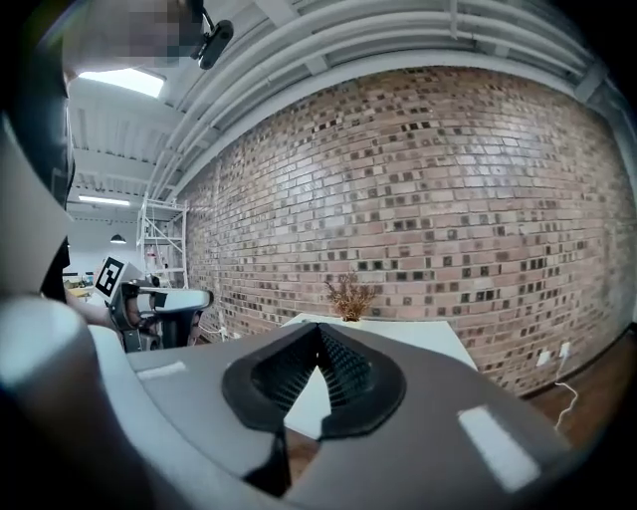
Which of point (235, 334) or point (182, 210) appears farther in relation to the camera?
point (182, 210)

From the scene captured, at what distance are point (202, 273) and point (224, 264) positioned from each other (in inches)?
21.29

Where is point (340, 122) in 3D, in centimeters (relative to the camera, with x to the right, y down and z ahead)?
(13.5, -81.3, 77.1)

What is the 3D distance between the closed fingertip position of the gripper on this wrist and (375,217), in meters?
0.702

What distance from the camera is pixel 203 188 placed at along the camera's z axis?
1.511m

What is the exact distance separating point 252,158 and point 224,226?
66.0 cm

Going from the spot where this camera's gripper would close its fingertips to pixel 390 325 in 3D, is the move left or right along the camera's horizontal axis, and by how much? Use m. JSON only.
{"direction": "right", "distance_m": 0.347}

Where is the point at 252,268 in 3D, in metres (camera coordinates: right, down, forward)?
(-0.512, 0.131, 1.088)

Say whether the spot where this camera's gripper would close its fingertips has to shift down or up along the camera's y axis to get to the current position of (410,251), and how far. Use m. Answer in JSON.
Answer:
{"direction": "up", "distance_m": 0.052}

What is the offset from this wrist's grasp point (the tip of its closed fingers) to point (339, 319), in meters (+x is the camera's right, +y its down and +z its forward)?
(0.119, 0.319, 0.670)

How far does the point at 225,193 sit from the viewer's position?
1268 millimetres

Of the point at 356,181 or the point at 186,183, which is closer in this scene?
the point at 356,181

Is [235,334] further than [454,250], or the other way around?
[235,334]

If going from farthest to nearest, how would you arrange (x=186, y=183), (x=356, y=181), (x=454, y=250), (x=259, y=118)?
(x=186, y=183) → (x=259, y=118) → (x=356, y=181) → (x=454, y=250)

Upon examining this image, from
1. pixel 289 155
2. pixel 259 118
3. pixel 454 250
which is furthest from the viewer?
pixel 259 118

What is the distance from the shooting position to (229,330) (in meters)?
1.268

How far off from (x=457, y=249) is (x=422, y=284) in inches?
9.06

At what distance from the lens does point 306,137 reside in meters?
0.880

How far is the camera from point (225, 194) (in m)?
1.268

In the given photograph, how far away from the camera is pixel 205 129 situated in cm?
112.2

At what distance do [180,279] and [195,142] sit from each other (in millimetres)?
1867

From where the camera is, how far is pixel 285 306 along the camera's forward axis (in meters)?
0.957

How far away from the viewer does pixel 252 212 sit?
1085 mm

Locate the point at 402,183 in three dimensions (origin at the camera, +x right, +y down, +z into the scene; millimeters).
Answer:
(407, -330, 647)

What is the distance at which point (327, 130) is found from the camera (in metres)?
0.811

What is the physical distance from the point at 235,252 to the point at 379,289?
1.132 meters

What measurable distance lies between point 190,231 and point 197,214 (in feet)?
0.980
